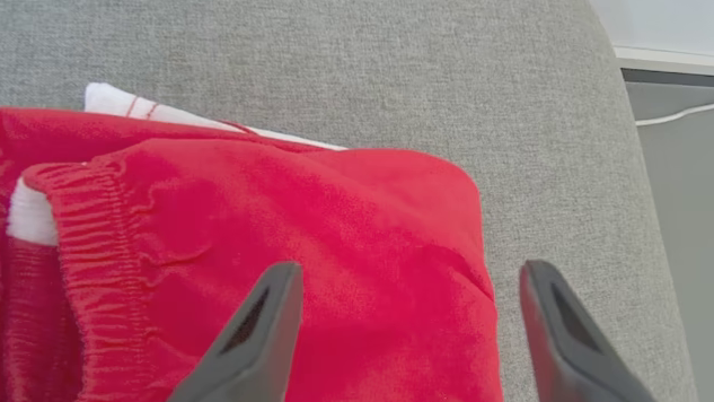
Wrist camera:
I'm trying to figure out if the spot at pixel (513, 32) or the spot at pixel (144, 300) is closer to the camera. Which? The spot at pixel (144, 300)
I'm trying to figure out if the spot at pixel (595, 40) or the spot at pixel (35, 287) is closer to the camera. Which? The spot at pixel (35, 287)
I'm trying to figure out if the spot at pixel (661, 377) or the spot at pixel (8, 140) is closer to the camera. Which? The spot at pixel (8, 140)
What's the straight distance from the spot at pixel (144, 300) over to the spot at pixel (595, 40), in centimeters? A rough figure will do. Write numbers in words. Twenty-eight centimetres
